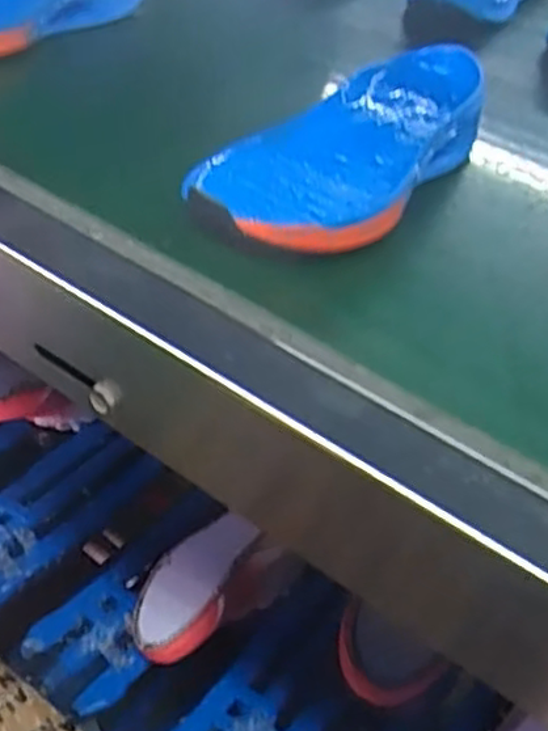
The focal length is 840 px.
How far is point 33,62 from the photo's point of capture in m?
0.593

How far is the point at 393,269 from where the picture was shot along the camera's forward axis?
1.463ft

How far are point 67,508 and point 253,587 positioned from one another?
0.209 meters

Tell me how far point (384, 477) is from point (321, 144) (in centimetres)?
23.0

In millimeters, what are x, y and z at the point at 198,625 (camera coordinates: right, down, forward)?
(-62, 213, 681)

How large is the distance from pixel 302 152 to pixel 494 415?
0.193m

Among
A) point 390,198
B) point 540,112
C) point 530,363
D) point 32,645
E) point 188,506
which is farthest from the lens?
point 188,506

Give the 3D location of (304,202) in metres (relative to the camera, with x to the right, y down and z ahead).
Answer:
(0.016, -0.086, 0.450)

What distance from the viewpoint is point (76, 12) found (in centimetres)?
61.1

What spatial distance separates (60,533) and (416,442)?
1.722ft

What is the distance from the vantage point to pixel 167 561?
2.405 ft

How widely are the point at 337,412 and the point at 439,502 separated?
0.181 ft

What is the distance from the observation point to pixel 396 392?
14.76 inches

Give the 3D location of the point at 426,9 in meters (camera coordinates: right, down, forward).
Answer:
(0.116, -0.272, 0.668)

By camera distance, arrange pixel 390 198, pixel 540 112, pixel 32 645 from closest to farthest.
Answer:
pixel 390 198
pixel 540 112
pixel 32 645

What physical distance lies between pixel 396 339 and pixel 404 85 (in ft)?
0.701

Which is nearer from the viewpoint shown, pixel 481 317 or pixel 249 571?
pixel 481 317

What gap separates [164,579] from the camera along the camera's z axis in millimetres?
720

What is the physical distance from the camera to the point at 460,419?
36.5 cm

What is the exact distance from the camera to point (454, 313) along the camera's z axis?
0.417 m

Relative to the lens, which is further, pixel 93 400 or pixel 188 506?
pixel 188 506

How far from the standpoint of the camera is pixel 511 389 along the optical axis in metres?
0.380

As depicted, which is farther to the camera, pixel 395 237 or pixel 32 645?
pixel 32 645
